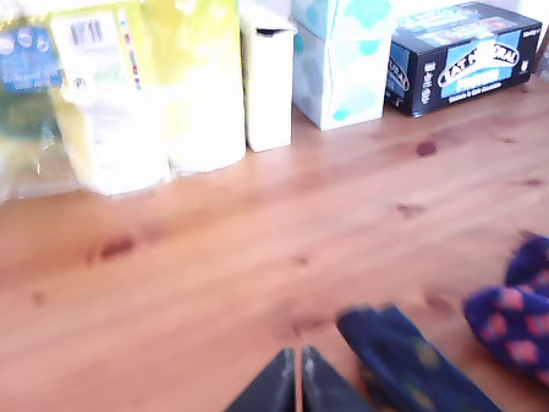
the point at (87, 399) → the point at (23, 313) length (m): 0.124
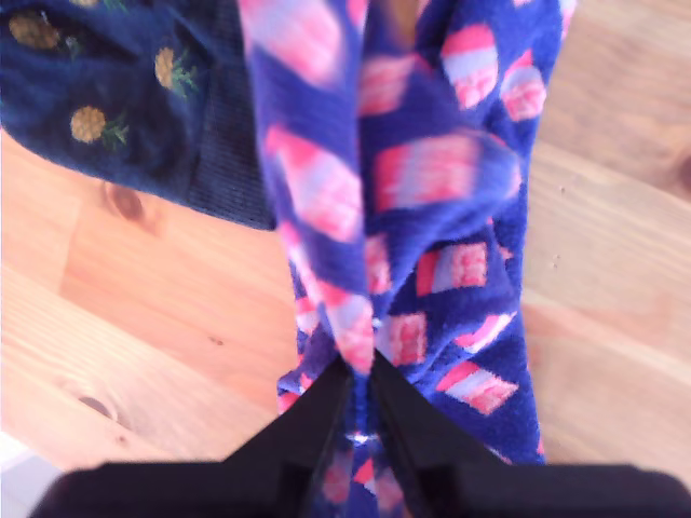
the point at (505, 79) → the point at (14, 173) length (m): 0.207
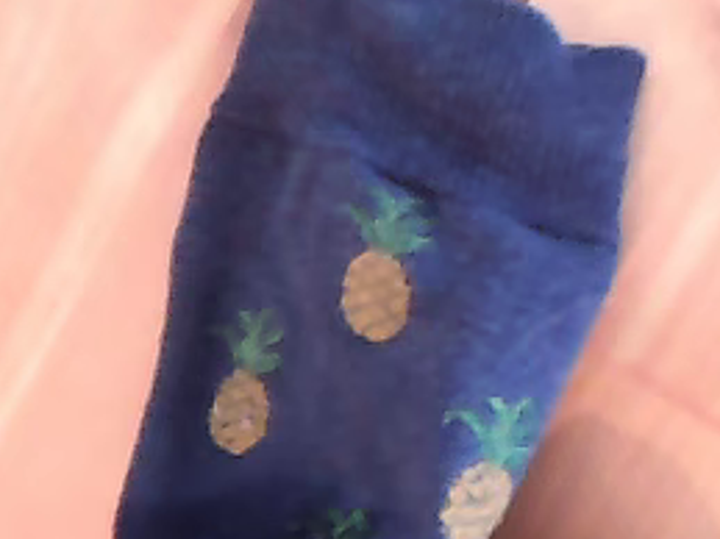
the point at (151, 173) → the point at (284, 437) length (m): 0.057
